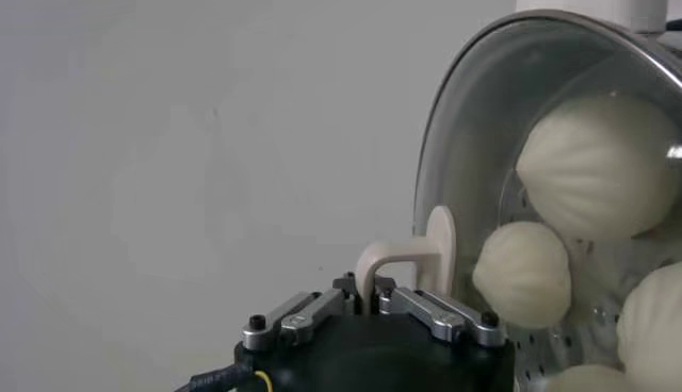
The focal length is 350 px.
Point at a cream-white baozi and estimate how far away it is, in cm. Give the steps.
Position in the image: (522, 275)
Edge pixels: (522, 222), (522, 326)
Size in the image = 326 - 222 = 104 px
Real size ~ 7.2 cm
Depth = focal length * real size / size in the image = 350 * 7.2 / 104 = 24.2 cm
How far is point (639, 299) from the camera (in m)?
0.13
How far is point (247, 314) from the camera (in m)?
0.53
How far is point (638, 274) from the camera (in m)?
0.18
